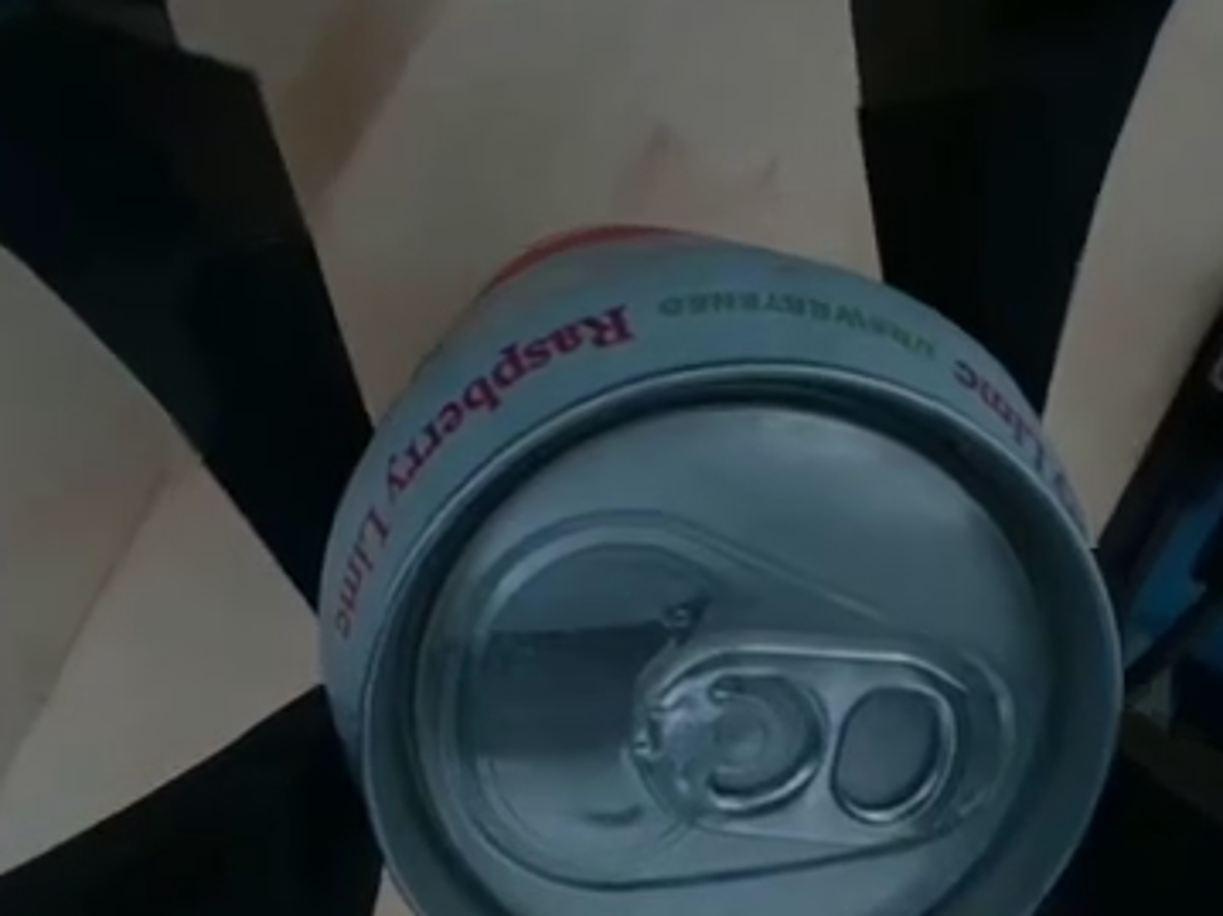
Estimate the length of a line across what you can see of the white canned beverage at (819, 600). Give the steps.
True size ≈ 5.5 cm
Edge pixels: (352, 756), (1079, 514)
Size in pixels = √((1079 − 352)² + (756 − 514)²) = 766 px
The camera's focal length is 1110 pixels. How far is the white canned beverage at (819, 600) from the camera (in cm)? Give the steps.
Distance from the camera = focal length × true size ÷ size in pixels = 1110 × 5.5 ÷ 766 = 8.0 cm
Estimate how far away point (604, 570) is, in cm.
8.0
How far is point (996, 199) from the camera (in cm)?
11.2
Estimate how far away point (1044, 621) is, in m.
0.083
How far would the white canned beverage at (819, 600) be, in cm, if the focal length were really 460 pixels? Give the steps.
Distance from the camera = focal length × true size ÷ size in pixels = 460 × 5.5 ÷ 766 = 3.3 cm
